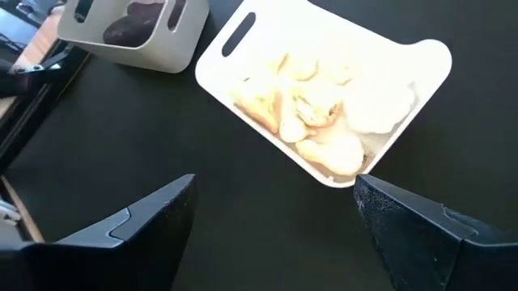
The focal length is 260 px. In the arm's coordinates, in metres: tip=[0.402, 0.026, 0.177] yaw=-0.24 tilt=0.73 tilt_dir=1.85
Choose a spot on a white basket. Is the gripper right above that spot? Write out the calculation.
White basket: pixel (164, 55)
Going straight down, the gripper lands at: (341, 205)
Gap right in the picture ≈ -0.214 m
Gap up in the picture ≈ 0.202 m
Picture right, in the arm's axes = (cos(yaw), sin(yaw)) = (cos(-0.24), sin(-0.24)) = (0.971, -0.238)
Picture up, in the arm's axes = (-sin(yaw), cos(yaw)) = (0.238, 0.971)
Move = gap right × picture right + gap up × picture up = -0.214 × (0.971, -0.238) + 0.202 × (0.238, 0.971) = (-0.160, 0.247) m
Goal = tip + move = (0.402, 0.026) + (-0.160, 0.247) = (0.242, 0.273) m
Distance to move = √((-0.160)² + 0.247²) = 0.294 m
Lined up (within 0.02 m)? 0.294 ≥ 0.02, so no
